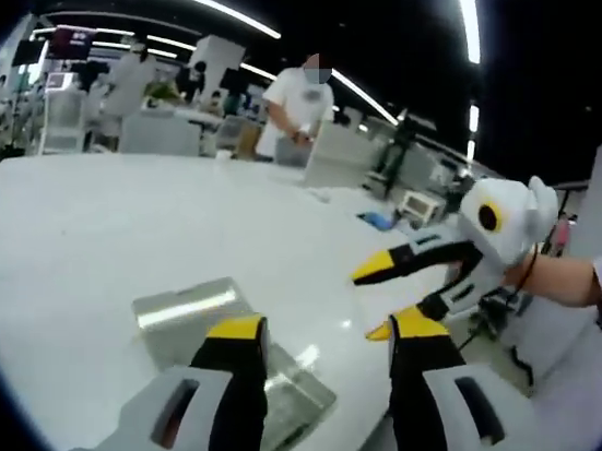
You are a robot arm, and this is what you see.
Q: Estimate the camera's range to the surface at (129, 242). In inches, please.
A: about 15.6 in
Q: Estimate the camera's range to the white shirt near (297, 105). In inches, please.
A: about 57.4 in
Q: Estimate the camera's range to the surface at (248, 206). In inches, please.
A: about 30.4 in
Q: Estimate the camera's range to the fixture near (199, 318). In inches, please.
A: about 10.7 in
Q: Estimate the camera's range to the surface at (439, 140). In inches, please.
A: about 194.7 in
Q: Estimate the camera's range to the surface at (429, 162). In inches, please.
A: about 188.1 in
